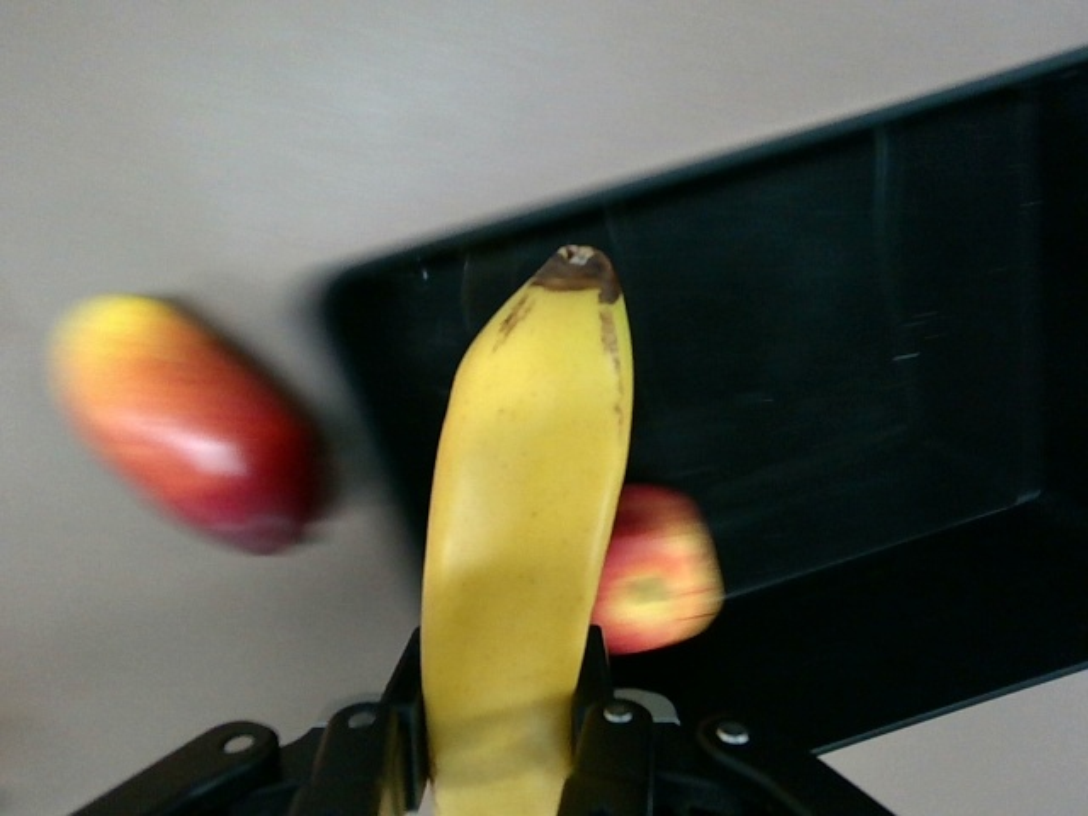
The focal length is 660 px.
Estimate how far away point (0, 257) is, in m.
0.27
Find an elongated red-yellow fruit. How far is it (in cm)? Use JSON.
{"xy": [184, 422], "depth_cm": 24.4}
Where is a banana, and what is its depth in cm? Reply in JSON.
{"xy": [524, 509], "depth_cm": 12.7}
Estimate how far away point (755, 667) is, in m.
0.32
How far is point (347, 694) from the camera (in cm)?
35.4
